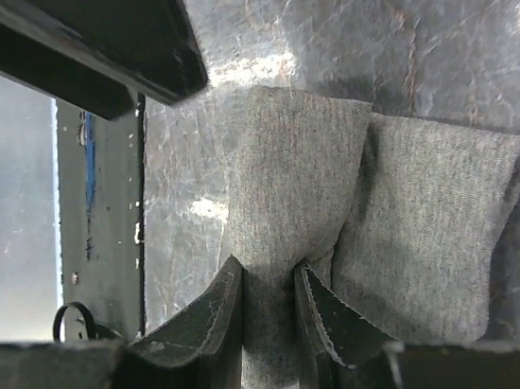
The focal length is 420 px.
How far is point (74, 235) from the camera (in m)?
0.307
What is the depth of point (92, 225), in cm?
28.7
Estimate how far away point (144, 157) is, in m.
0.239
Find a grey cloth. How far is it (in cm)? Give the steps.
Pixel: (395, 204)
Edges: (226, 230), (487, 283)
Size in the image = √((487 − 226)² + (283 − 230)²) = 266 px
Actual size ≈ 7.8 cm
Depth = focal length × actual size ÷ size in the image = 420 × 7.8 ÷ 266 = 12.3 cm
